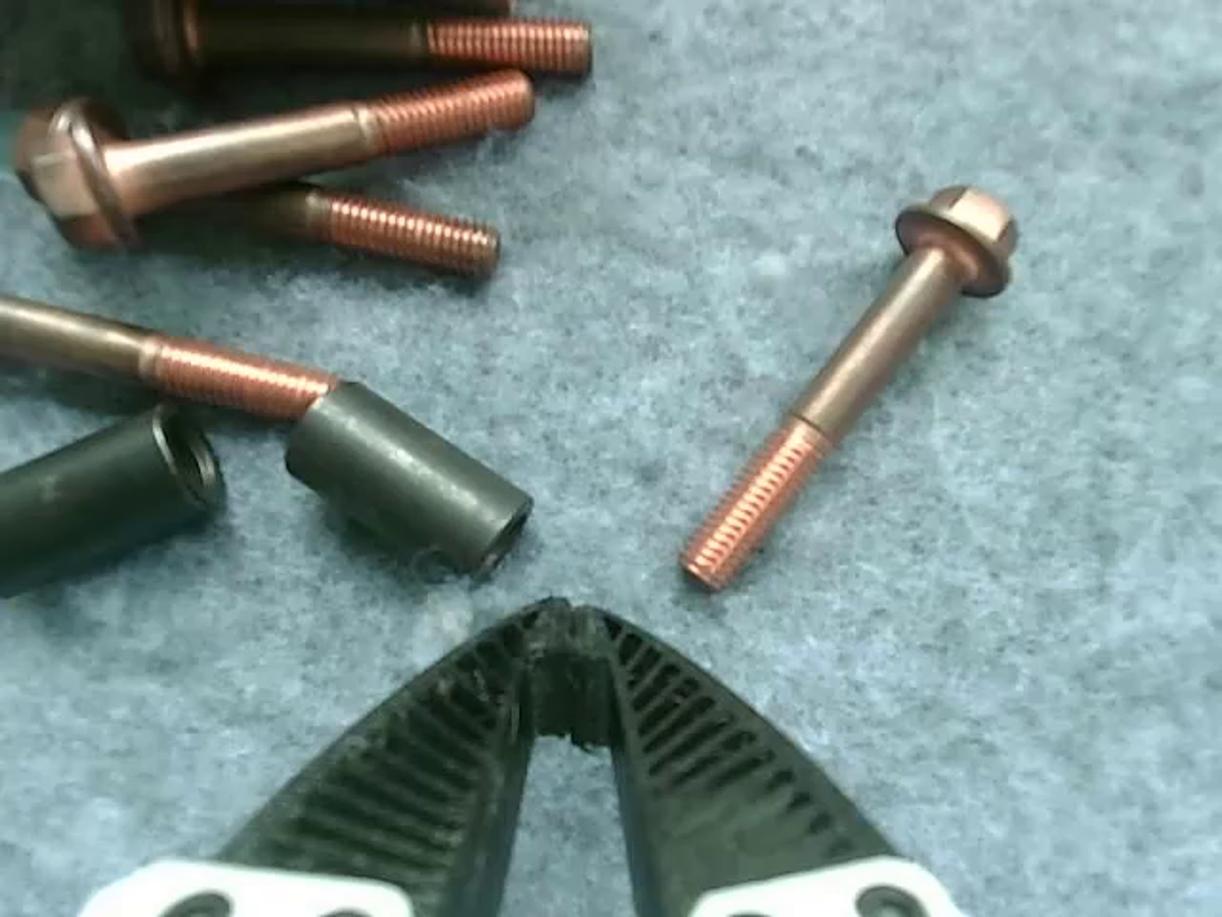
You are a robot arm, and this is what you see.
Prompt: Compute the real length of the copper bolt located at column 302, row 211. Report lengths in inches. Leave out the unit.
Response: 1.7

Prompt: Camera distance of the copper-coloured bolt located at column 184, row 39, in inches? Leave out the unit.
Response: 5.5

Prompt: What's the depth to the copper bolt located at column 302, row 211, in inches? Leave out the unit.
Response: 5.4

